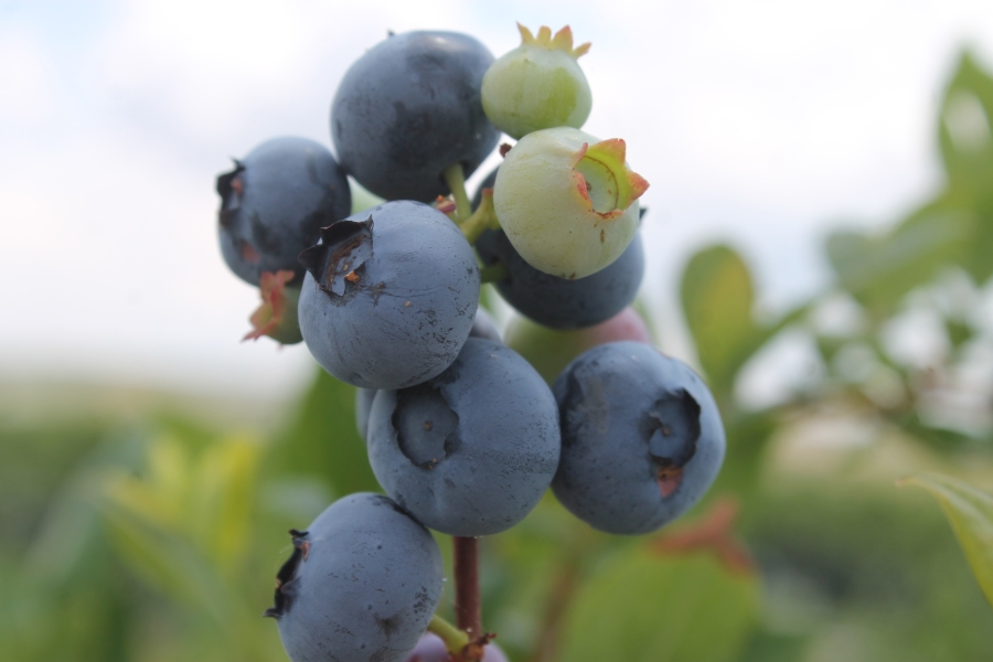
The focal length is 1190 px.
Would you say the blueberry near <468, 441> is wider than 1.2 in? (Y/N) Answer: N
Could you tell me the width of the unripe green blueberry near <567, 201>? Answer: ~0.5 in
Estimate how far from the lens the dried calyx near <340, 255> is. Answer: ~3.7 in
